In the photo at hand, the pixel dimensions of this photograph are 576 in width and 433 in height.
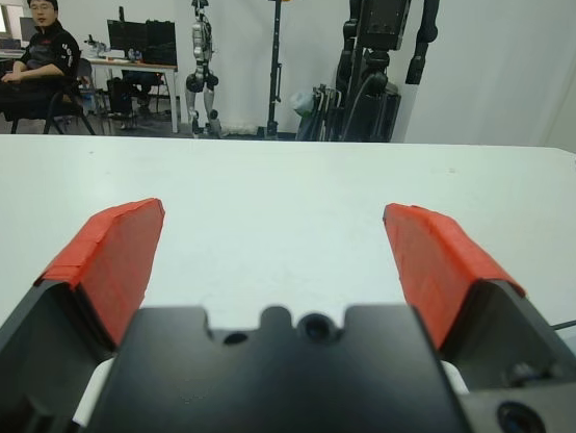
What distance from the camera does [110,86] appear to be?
3846 millimetres

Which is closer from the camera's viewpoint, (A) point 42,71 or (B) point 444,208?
(B) point 444,208

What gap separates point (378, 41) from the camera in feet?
6.692

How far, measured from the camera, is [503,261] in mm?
293

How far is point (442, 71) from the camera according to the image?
9.449ft

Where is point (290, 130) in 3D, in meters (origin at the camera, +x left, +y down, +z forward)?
(-0.027, -1.008, 3.773)

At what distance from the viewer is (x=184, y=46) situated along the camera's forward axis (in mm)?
3435

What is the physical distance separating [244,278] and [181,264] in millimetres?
53

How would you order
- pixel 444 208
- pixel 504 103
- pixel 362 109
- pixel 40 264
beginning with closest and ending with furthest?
pixel 40 264 < pixel 444 208 < pixel 362 109 < pixel 504 103

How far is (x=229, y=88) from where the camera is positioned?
356.5 centimetres

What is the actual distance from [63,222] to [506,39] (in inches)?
138.73

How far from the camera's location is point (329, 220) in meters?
0.342

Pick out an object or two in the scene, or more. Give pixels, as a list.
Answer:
- person (41, 33)

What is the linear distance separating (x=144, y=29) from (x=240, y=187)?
4.186 meters

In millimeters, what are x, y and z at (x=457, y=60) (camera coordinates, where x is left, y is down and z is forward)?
(-1462, -1335, 2841)

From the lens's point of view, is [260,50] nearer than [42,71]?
No

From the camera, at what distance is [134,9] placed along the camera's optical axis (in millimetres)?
3600

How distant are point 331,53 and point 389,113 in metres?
1.400
